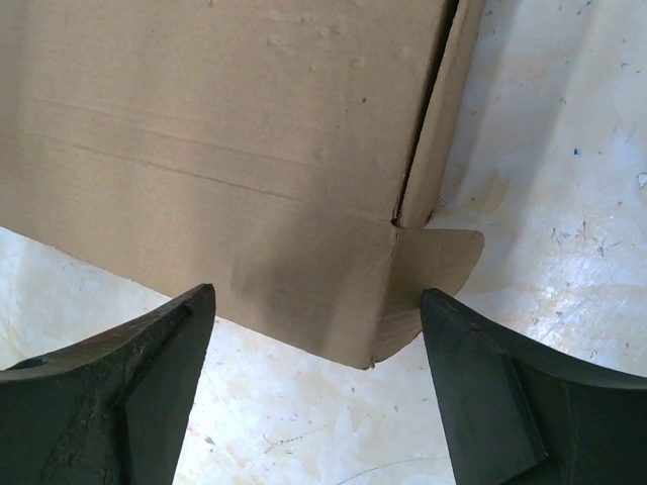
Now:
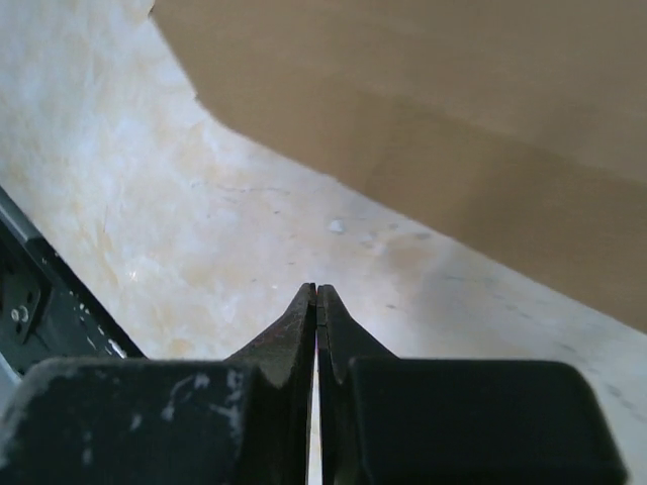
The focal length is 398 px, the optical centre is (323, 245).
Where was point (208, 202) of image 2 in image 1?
[77, 279]
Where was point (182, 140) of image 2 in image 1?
hidden
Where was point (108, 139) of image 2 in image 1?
out of view
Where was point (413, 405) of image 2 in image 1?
on the gripper
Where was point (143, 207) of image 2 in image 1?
[32, 296]
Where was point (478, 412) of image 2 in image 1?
on the gripper
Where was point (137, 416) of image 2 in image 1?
on the gripper
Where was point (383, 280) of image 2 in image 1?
hidden
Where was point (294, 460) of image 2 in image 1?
on the gripper
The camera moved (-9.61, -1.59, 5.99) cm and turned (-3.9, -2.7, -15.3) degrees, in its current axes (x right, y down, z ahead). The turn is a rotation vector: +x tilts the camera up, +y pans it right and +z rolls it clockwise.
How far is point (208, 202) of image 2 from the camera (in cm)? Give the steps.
In image 1: (77, 279)
Lens distortion: small
With the camera's turn undone = (77, 279) rotated by (3.9, 2.7, 15.3) degrees = (105, 190)
Disparity in x = 105 - 208 = -103 px
Pixels from centre = 105 - 323 = -218 px
Depth = (focal length * move right - pixels from centre * move ahead) / disparity = (398 * (-9.61) - (-218) * 5.99) / (-103) = (-3824.78 - (-1305.82)) / (-103) = -2518.96 / (-103) = 24.5 cm
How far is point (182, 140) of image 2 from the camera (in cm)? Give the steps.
In image 1: hidden, so can't triangulate
Estimated depth ≈ 23.9 cm
